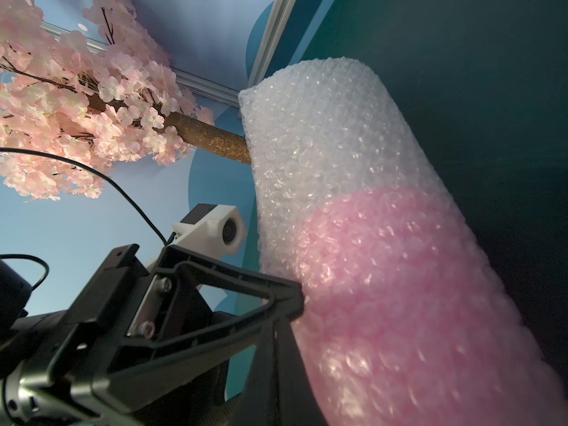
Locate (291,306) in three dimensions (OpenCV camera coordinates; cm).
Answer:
(0.3, 3.7, 10.4)

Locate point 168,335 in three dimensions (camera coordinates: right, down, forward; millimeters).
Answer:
(-51, 49, 103)

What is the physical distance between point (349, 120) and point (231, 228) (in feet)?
0.378

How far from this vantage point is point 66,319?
0.317ft

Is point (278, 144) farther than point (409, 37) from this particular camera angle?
No

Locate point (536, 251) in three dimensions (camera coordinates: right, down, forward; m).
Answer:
(0.102, 0.015, 0.104)

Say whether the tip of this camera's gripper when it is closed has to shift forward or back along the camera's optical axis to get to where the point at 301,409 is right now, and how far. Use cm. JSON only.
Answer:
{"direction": "back", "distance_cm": 3.6}

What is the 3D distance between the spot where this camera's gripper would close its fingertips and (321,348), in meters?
0.016

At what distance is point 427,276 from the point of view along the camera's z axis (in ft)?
0.308

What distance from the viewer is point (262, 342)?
0.269 feet

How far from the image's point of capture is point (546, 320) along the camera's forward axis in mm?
99

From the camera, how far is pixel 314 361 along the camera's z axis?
9.9cm

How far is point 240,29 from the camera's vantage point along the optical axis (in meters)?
0.530

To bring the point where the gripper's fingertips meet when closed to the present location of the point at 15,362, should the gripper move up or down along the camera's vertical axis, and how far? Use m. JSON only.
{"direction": "down", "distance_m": 0.024}

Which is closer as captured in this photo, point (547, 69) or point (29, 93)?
point (547, 69)

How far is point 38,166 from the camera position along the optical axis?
43.1 cm

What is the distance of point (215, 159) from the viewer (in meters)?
0.759

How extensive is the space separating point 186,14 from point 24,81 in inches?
13.24

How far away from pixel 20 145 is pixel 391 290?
1.938 feet

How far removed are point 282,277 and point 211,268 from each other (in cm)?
3.6

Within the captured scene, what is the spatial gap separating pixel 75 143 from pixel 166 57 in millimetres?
341

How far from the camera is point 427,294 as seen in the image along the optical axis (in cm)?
9.2

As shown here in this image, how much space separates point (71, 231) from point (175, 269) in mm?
703

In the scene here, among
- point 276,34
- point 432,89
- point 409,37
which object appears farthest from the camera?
point 276,34

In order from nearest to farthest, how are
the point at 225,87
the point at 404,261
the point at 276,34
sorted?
the point at 404,261 < the point at 276,34 < the point at 225,87

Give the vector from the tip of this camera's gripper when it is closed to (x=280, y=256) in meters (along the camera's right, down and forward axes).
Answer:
(-0.001, -0.027, 0.029)
